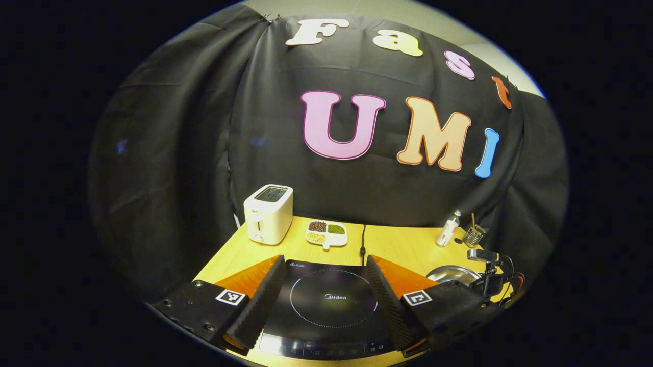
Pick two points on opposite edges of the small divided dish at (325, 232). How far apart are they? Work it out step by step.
True size ≈ 15.7 cm
Edges: (306, 232), (347, 238)
Size in the image = √((347 - 306)² + (238 - 232)²) = 41 px
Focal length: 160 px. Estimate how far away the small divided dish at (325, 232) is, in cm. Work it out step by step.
Depth = focal length · true size / size in the image = 160 · 15.7 / 41 = 61.3 cm
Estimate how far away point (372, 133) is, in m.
0.564
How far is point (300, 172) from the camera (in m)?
0.668
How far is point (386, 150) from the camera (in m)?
0.580
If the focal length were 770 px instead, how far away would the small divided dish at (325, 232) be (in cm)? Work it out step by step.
Depth = focal length · true size / size in the image = 770 · 15.7 / 41 = 294.9 cm
